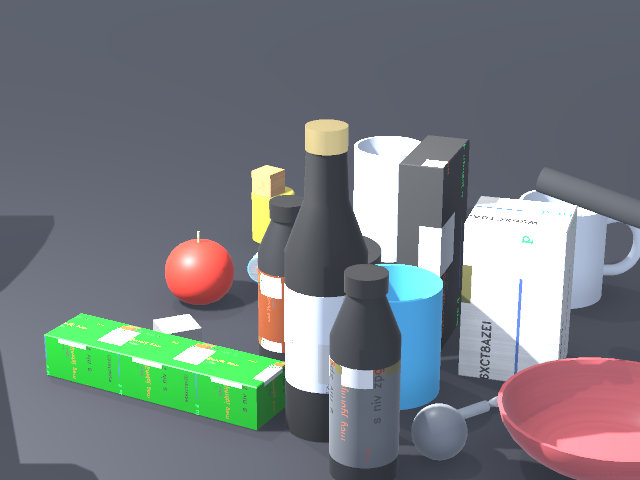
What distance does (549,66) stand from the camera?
2.098 m

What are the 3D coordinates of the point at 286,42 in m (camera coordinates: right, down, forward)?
(-0.053, -0.313, 2.243)

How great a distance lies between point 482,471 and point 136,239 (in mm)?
545

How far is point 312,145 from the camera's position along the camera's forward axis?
0.969 metres

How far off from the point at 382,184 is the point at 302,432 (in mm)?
366

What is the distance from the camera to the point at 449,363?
1153 millimetres

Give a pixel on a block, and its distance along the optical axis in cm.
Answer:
[268, 181], 138.0 cm

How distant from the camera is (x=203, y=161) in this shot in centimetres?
166.0

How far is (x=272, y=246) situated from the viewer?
111.2 centimetres

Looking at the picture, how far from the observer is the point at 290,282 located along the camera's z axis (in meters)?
1.000

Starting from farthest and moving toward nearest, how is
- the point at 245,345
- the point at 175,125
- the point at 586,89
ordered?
the point at 586,89 > the point at 175,125 > the point at 245,345

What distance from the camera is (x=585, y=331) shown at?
1213 millimetres

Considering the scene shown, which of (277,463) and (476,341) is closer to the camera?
(277,463)

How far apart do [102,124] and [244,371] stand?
2.681 feet

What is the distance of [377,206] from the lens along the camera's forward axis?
52.91 inches

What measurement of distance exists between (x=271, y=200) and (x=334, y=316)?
157mm

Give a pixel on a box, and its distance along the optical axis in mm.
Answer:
(515, 286), 1092 mm

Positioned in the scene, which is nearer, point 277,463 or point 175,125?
point 277,463

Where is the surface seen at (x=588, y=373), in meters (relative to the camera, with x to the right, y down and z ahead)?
(0.202, 0.101, 1.067)
